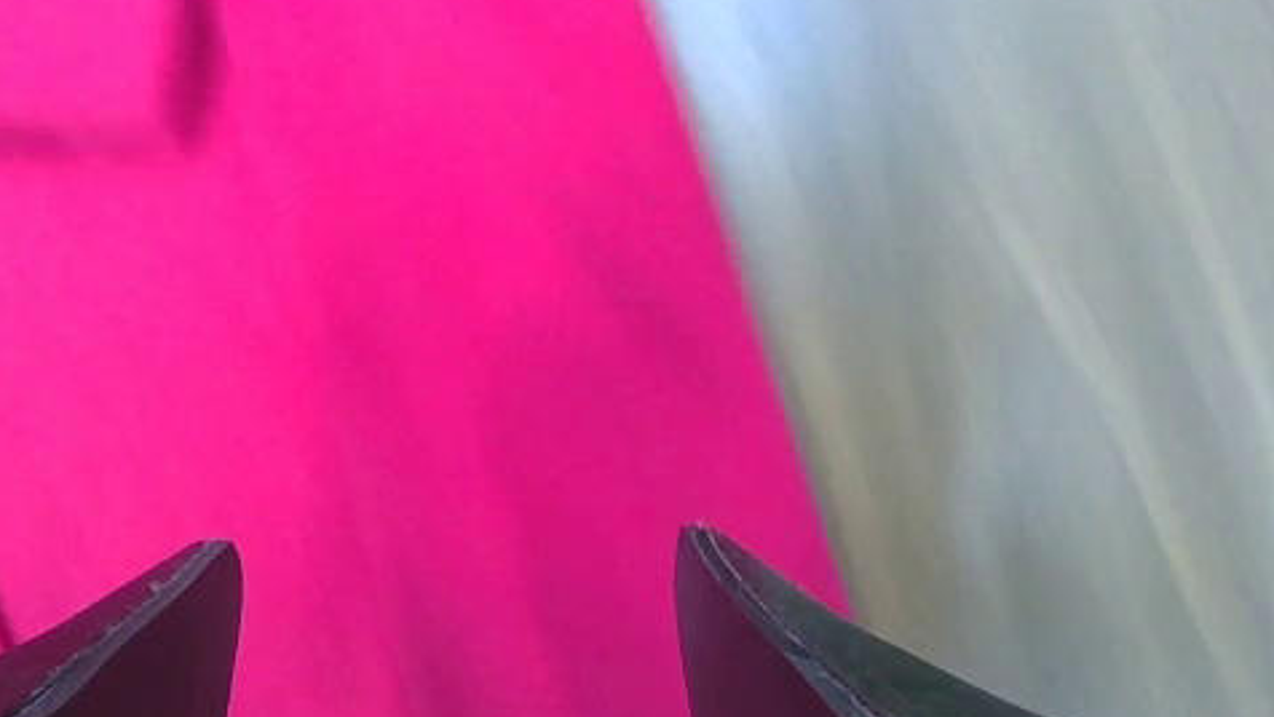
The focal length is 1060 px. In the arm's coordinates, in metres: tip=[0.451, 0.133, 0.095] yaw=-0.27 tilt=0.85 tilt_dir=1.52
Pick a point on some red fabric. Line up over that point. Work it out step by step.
Red fabric: at (255, 175)
Spot straight below the gripper: (532, 503)
Gap right in the picture ≈ -0.056 m
Gap up in the picture ≈ 0.064 m
Picture right, in the arm's axes = (cos(yaw), sin(yaw)) = (cos(-0.27), sin(-0.27)) = (0.964, -0.267)
Picture up, in the arm's axes = (-sin(yaw), cos(yaw)) = (0.267, 0.964)
Move = gap right * picture right + gap up * picture up = -0.056 * (0.964, -0.267) + 0.064 * (0.267, 0.964) = (-0.037, 0.077) m
Target = tip + move = (0.451, 0.133) + (-0.037, 0.077) = (0.414, 0.210) m
Distance to move = sqrt((-0.037)^2 + 0.077^2) = 0.085 m
Lined up to begin with (within 0.02 m)? 0.085 >= 0.02, so no
